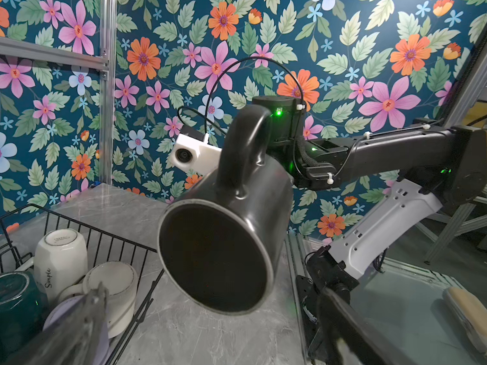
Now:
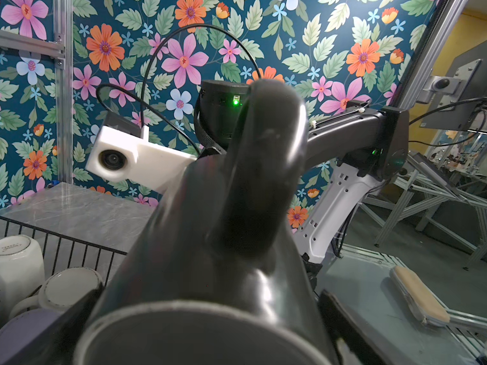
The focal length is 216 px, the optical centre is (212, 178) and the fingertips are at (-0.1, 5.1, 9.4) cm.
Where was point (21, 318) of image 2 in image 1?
[69, 301]
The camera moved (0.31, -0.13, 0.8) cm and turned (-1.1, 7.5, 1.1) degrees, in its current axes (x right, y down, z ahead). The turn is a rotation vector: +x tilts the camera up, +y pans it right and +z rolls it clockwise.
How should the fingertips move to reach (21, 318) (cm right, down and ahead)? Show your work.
In image 1: (69, 301)
Lens distortion: small
Without the rotation = (69, 301) rotated by (1.1, -7.5, -1.1) degrees = (29, 311)
Disparity in x = 29 − 21 = 8 px, too small to triangulate
Depth by eye ≈ 22.7 cm
Right of the camera ≈ -20.1 cm
Down from the camera ≈ 13.9 cm
Offset = (right, down, depth) − fingertips = (-20.1, 13.9, 22.7) − (-0.1, 5.1, 9.4) = (-20.0, 8.8, 13.3) cm
Between the fingers? no
